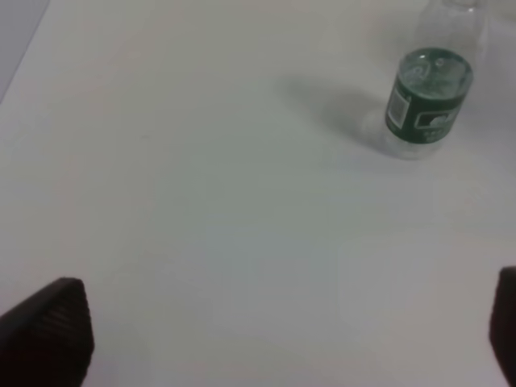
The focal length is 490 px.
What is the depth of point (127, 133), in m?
0.447
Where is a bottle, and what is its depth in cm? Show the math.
Location: (436, 72)
Edge pixels: (401, 60), (468, 90)
Span in pixels = √((468 - 401)² + (90 - 60)²) = 73 px
True span ≈ 5.1 cm
Depth = focal length × true span / span in pixels = 490 × 5.1 / 73 = 34.2 cm
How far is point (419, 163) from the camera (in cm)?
41.8
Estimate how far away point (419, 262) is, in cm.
35.7
